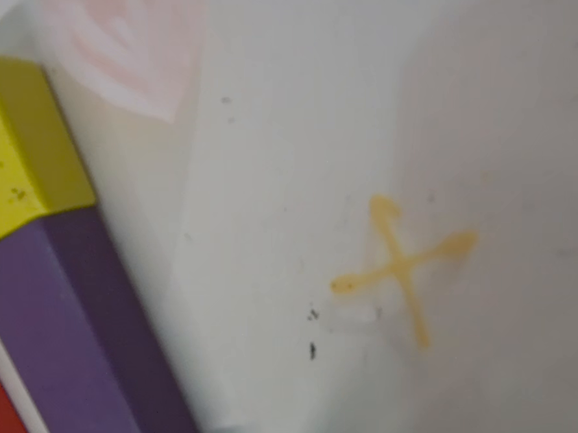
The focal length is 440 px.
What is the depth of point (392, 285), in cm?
8.0
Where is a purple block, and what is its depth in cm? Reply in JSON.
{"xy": [52, 283], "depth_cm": 8.9}
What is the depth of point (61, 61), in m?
0.090
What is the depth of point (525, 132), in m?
0.066
